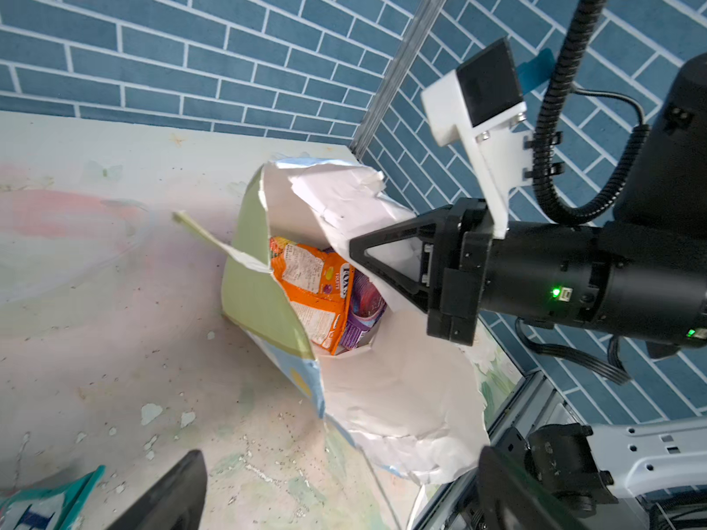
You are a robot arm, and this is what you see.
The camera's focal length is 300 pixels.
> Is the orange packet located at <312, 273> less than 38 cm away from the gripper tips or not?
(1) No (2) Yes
2
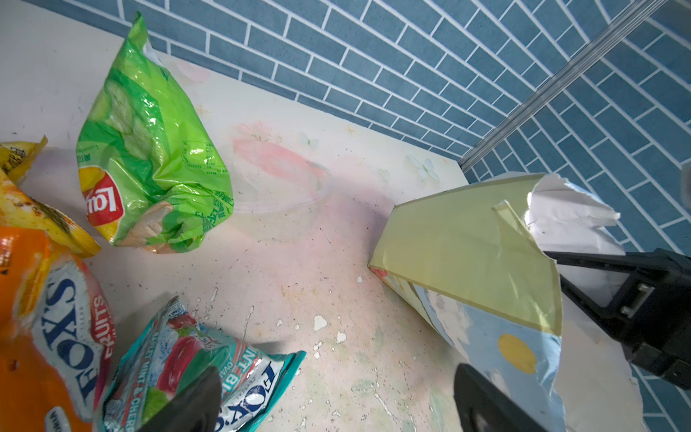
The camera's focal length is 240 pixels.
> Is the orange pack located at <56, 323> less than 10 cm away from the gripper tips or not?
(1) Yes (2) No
2
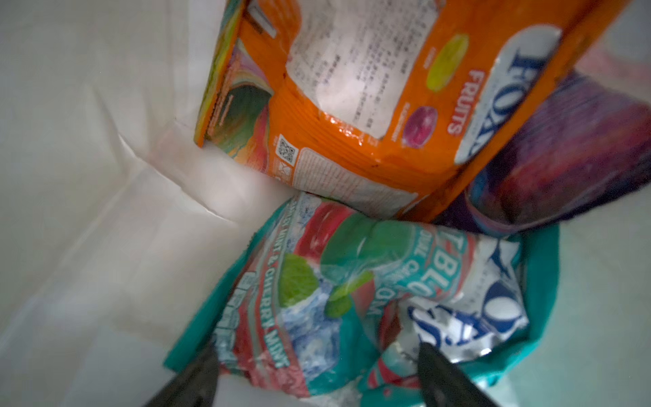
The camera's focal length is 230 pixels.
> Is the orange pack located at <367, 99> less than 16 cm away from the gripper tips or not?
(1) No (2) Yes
2
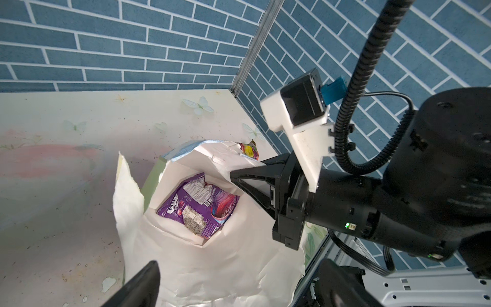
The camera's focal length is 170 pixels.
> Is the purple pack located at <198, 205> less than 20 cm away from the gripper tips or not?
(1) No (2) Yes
1
